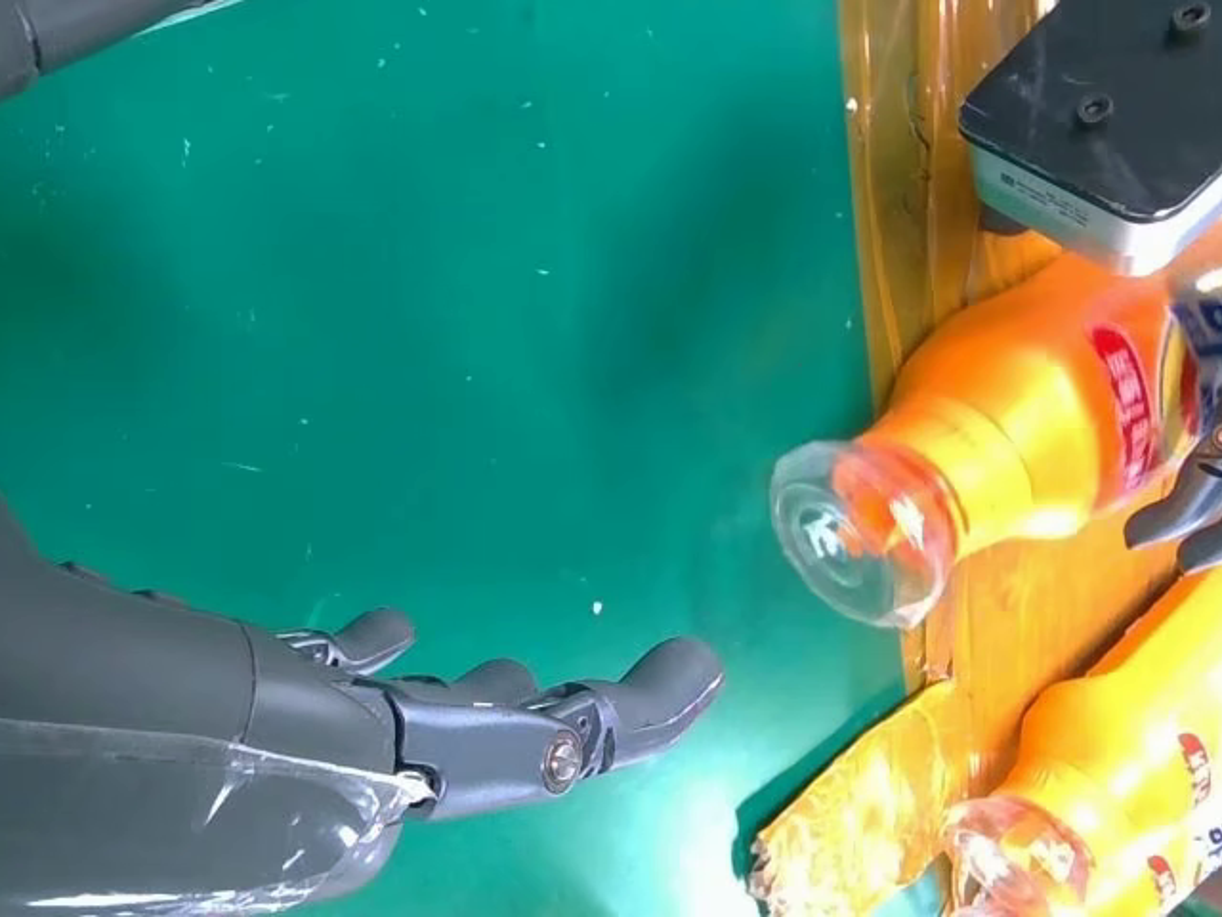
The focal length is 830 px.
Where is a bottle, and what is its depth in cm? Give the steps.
Pixel: (1060, 386)
Edge pixels: (964, 309), (1097, 512)
Span in the image = √((1097 - 964)² + (512 - 309)²) = 243 px
Physical span ≈ 7.8 cm
Distance from the camera = focal length · physical span / span in the image = 830 · 7.8 / 243 = 26.6 cm
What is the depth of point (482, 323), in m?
0.21
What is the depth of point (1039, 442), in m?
0.25
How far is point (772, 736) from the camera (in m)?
0.33
